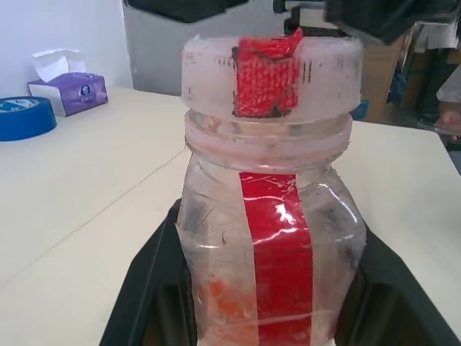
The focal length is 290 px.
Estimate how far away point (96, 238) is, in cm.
26.8
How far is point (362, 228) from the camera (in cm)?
6.4
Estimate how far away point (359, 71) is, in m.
0.061
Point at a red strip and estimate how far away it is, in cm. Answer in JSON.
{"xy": [279, 230], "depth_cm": 5.7}
